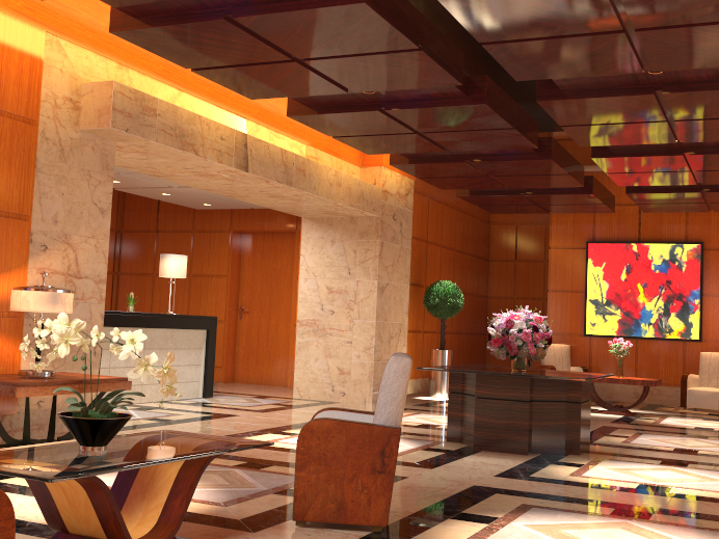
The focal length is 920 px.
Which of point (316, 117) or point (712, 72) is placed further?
point (316, 117)

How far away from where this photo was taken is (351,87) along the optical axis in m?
8.39

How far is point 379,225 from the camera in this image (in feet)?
44.6

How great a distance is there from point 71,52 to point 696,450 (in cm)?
732

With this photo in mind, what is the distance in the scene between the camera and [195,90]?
976 cm

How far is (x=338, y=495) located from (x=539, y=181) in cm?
885

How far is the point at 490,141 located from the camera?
34.5 ft

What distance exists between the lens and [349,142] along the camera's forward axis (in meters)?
10.9

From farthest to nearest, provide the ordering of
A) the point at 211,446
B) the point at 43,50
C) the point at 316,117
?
the point at 316,117 → the point at 43,50 → the point at 211,446

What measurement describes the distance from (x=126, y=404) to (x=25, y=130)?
4822mm

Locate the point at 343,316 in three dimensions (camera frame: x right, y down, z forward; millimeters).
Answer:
(-242, 694, 13714)

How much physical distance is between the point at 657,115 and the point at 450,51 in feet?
7.95

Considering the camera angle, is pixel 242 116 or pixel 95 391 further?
pixel 242 116

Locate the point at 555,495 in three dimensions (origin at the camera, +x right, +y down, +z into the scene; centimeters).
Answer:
(136, 158, 648)

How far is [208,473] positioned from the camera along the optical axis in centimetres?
666

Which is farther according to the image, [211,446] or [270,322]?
[270,322]

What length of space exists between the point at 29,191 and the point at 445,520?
440cm

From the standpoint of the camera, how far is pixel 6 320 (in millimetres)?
7351

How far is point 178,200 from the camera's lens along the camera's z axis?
1441cm

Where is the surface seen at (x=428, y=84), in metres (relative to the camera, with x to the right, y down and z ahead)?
(0.61, -1.64, 8.17)

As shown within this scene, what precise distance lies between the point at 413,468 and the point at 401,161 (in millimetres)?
5738

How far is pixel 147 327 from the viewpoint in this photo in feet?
37.9

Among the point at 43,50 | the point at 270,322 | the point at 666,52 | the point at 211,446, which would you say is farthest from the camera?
the point at 270,322
